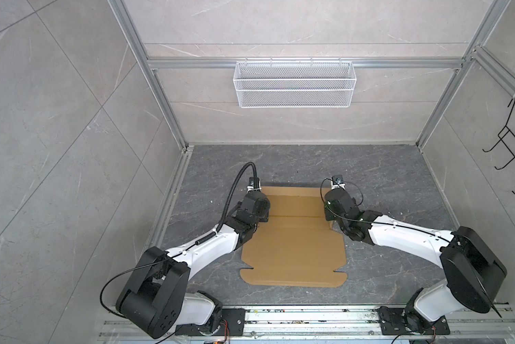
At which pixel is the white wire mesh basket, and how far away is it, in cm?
(254, 84), 91.9 cm
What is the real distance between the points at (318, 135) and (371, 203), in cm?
41.7
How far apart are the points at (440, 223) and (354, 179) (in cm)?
36.6
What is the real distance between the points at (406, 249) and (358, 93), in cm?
70.9
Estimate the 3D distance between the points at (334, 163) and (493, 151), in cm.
58.1
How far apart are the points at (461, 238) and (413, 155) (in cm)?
77.8
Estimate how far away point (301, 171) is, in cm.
112.4
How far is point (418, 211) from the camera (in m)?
1.001
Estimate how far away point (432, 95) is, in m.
1.069
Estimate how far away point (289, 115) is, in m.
1.152
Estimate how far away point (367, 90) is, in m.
1.050
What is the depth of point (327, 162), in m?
1.168
